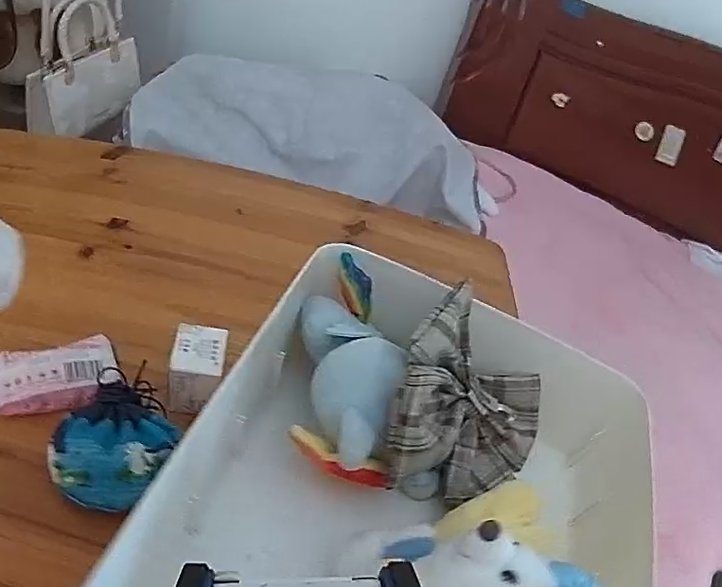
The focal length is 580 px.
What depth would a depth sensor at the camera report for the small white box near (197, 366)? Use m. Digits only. 0.330
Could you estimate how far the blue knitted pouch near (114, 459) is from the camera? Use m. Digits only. 0.271
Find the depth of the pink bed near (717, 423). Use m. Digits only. 0.744
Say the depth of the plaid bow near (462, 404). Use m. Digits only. 0.346
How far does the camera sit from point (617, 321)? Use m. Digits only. 0.830
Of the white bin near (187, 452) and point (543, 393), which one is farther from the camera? point (543, 393)
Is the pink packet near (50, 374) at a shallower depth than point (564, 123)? yes
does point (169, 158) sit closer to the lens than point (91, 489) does no
